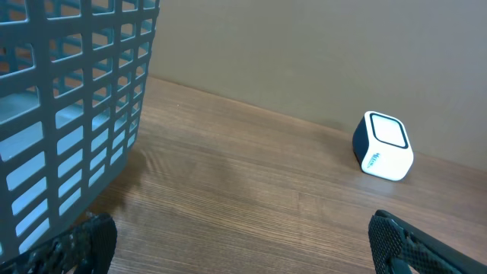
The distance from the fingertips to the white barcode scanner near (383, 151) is 44 centimetres.
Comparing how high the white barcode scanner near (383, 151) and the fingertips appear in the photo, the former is higher.
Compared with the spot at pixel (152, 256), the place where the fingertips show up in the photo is higher.
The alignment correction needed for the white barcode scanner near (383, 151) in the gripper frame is 26 centimetres to the right and 15 centimetres down.
